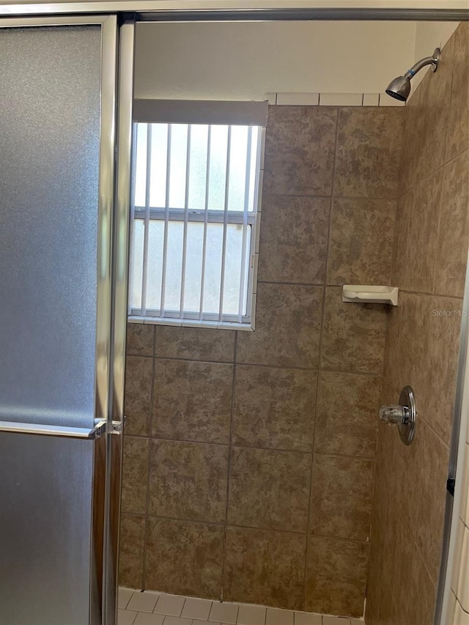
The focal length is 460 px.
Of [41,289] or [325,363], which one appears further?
[325,363]

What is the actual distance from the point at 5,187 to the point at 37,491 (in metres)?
0.68

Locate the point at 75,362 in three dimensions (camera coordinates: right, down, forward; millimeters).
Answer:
(-345, 108, 1010)

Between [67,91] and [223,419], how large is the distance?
133 centimetres

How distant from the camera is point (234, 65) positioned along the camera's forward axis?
1.82 meters

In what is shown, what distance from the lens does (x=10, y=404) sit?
41.2 inches

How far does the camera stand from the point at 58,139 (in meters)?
0.98

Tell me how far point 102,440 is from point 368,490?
1.26 metres

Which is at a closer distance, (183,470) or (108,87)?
(108,87)

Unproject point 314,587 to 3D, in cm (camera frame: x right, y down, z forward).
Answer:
(33, 113, 190)

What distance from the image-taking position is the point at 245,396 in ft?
6.18

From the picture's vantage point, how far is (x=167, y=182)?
1.92 meters

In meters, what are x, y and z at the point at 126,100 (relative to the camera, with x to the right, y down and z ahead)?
(-0.22, -0.44, 0.95)

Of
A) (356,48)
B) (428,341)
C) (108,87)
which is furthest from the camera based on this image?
(356,48)

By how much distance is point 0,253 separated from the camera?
1.02 m

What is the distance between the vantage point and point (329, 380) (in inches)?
72.5

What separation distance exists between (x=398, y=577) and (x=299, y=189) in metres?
1.36

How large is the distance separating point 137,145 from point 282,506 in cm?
160

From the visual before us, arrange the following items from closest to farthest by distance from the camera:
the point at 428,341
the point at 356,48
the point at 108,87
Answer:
the point at 108,87 < the point at 428,341 < the point at 356,48

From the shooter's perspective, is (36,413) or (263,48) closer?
(36,413)

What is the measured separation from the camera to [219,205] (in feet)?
6.24

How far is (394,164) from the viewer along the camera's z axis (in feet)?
5.75

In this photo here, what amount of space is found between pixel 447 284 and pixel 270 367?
887mm
